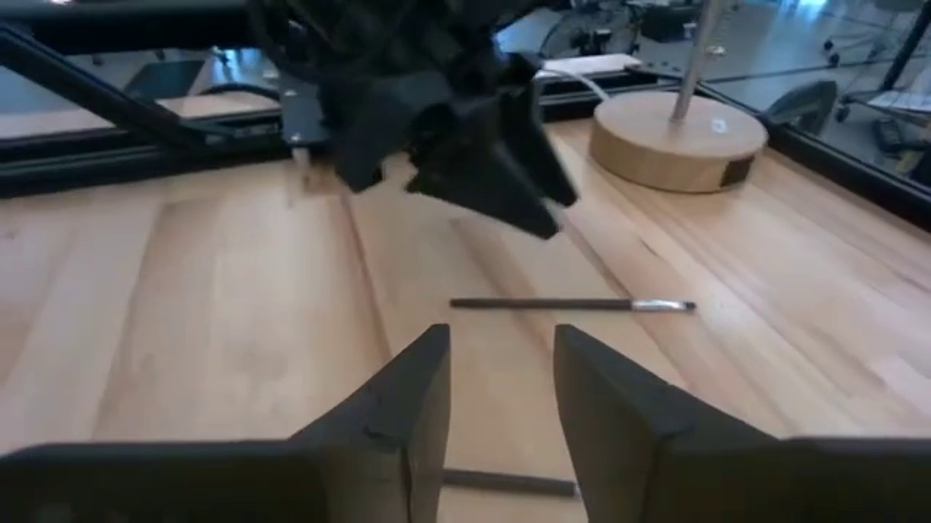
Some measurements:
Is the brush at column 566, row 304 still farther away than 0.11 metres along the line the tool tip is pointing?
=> Yes.
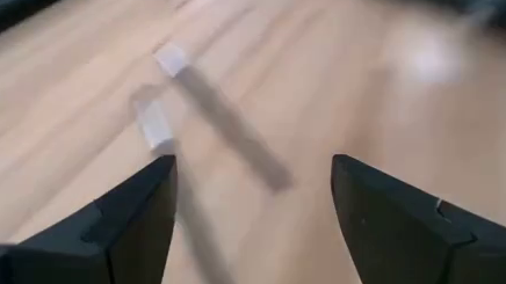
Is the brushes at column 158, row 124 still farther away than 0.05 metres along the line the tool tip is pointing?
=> Yes.
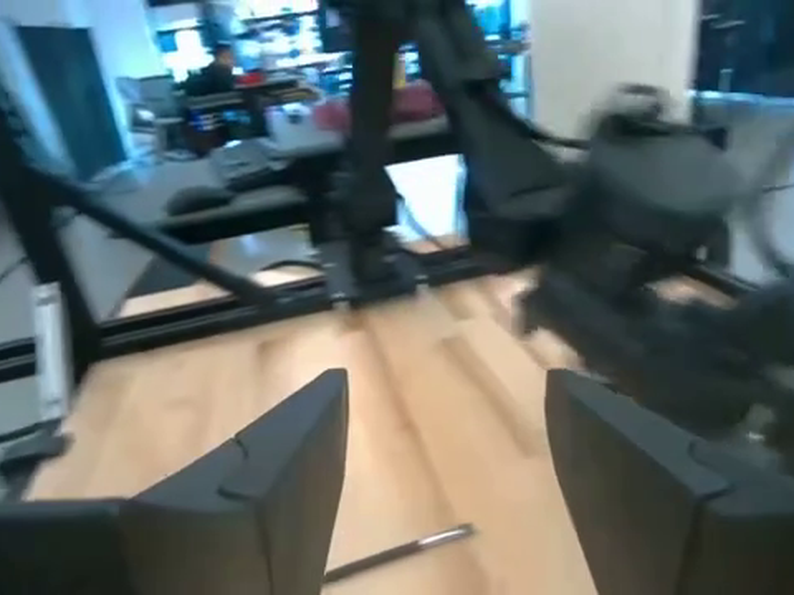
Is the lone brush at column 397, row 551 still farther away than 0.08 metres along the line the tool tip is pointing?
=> Yes.
